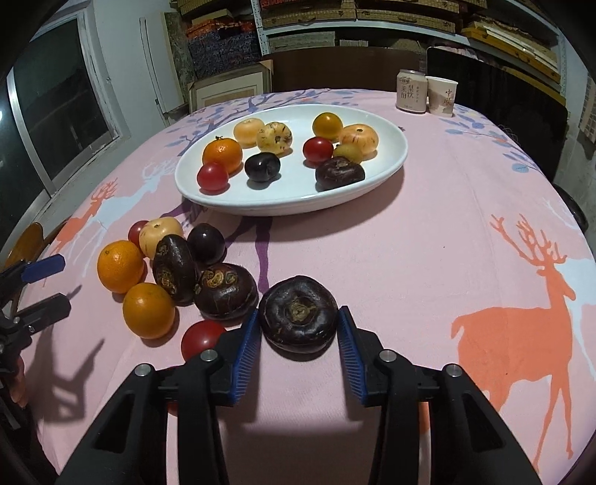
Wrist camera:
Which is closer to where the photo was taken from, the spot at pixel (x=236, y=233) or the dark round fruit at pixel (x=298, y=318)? The dark round fruit at pixel (x=298, y=318)
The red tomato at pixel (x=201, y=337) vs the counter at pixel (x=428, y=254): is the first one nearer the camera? Yes
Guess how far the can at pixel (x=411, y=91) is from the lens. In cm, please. 32.6 centimetres
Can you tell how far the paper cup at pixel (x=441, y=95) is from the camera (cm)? 31.1 centimetres
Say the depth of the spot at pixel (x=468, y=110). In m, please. 0.373 metres
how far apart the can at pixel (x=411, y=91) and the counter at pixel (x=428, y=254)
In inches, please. 15.2 inches
